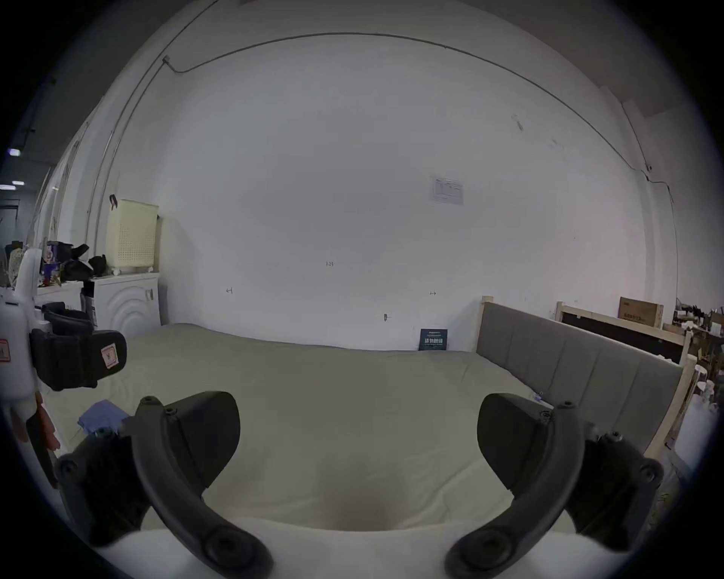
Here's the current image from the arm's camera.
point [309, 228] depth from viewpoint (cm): 116.8
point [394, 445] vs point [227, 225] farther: point [227, 225]
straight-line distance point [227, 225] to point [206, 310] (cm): 58.8
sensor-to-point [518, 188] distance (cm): 114.5
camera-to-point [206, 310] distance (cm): 119.8
